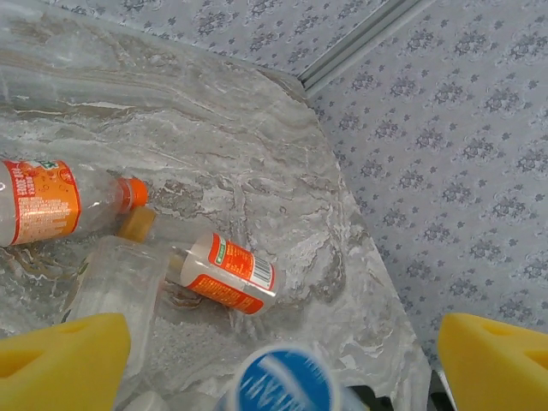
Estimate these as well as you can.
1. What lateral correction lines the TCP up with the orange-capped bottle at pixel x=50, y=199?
Left: 16.2 centimeters
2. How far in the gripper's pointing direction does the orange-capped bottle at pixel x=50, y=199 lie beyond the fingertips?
About 14.0 centimeters
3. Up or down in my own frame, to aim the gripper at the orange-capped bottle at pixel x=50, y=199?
Down
